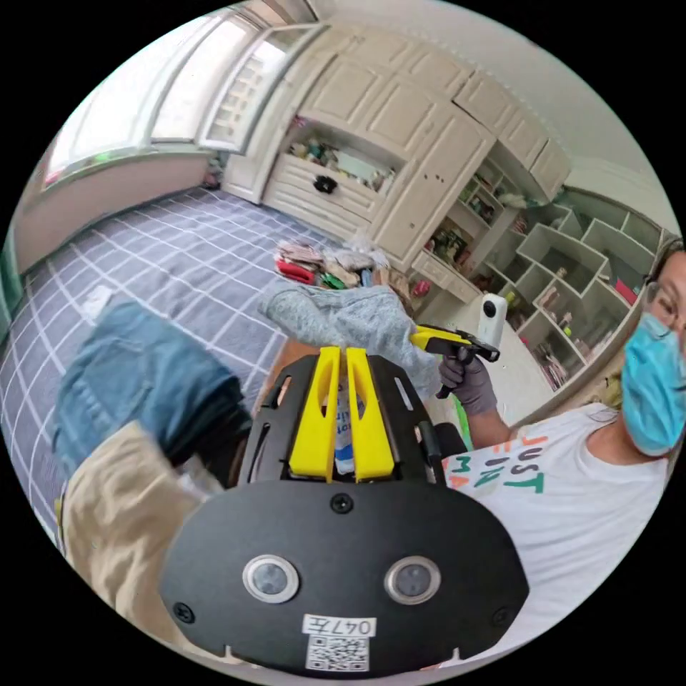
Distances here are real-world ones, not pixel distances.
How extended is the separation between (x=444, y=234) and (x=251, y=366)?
13.341 feet

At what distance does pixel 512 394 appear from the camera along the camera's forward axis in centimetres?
208.4

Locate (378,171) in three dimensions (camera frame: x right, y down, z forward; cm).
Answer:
(49.6, -261.1, 224.1)

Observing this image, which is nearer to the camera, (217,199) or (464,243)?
(217,199)

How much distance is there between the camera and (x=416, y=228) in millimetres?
2570

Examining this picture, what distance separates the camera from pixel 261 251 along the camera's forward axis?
176.3cm

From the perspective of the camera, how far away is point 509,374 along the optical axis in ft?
7.334

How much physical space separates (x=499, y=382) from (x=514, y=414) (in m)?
0.543

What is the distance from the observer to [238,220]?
6.335ft

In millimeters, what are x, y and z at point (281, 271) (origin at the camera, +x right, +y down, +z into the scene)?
(-562, -700, 1679)

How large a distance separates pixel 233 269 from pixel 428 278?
9.239 ft

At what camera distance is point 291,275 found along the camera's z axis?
1.717 m

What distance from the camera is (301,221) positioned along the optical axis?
2.645 metres

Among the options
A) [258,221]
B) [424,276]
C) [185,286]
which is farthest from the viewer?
[424,276]

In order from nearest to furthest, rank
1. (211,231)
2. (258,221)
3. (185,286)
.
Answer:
(185,286) → (211,231) → (258,221)

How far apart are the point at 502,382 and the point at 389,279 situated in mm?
2136

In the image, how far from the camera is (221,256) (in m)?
1.432

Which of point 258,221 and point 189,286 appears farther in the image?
point 258,221

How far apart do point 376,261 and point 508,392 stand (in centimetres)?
255.5

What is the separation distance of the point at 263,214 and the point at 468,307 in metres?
3.797

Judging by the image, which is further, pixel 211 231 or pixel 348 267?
pixel 348 267

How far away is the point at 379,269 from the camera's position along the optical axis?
94.25 inches

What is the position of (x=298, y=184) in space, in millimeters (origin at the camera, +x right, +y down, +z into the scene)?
(-658, -2338, 2253)
